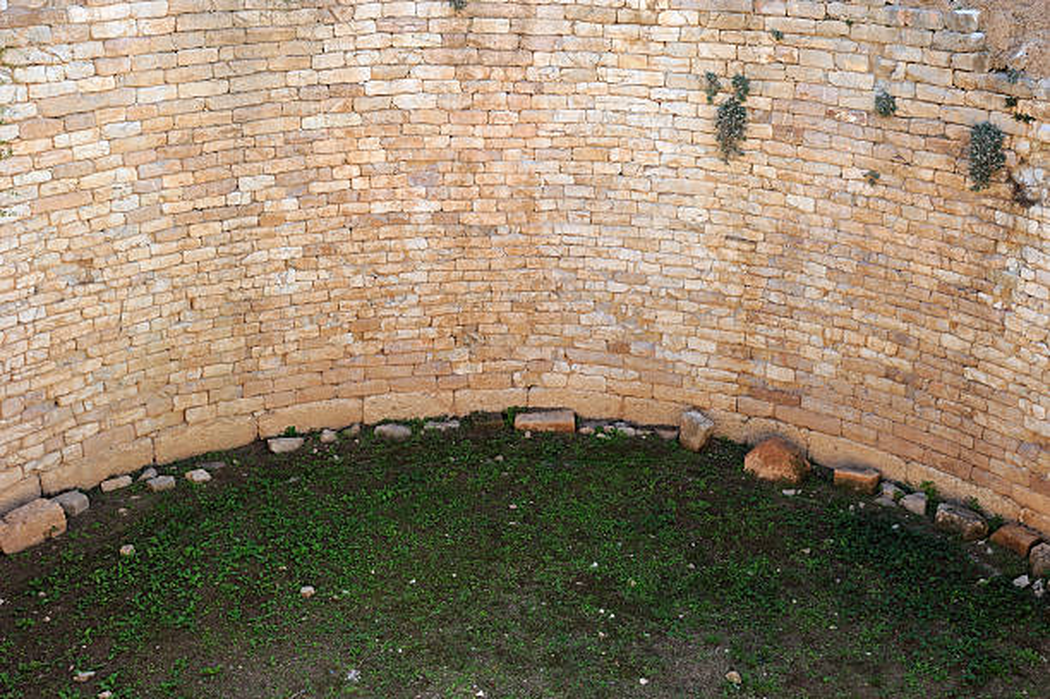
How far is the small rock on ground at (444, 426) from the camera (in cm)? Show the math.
Endpoints: (423, 427), (460, 424)
Actual size: about 37.6 cm
Apparent size = sqrt((460 - 423)^2 + (427 - 424)^2) = 37 px
Focal length: about 1350 px
Depth = focal length * actual size / apparent size = 1350 * 37.6 / 37 = 1371.9 cm
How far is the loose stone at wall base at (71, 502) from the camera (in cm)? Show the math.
Endpoints: (61, 508), (86, 494)
Actual size: about 25.5 cm
Apparent size = sqrt((86 - 61)^2 + (508 - 494)^2) = 29 px
Depth = focal length * actual size / apparent size = 1350 * 25.5 / 29 = 1187.1 cm
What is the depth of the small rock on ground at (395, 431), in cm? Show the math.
Endpoints: (374, 429), (412, 433)
Actual size: about 37.9 cm
Apparent size = sqrt((412 - 374)^2 + (433 - 429)^2) = 38 px
Depth = focal length * actual size / apparent size = 1350 * 37.9 / 38 = 1346.4 cm
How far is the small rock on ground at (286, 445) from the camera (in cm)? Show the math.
Endpoints: (267, 446), (304, 442)
Actual size: about 36.6 cm
Apparent size = sqrt((304 - 267)^2 + (446 - 442)^2) = 37 px
Depth = focal length * actual size / apparent size = 1350 * 36.6 / 37 = 1335.4 cm
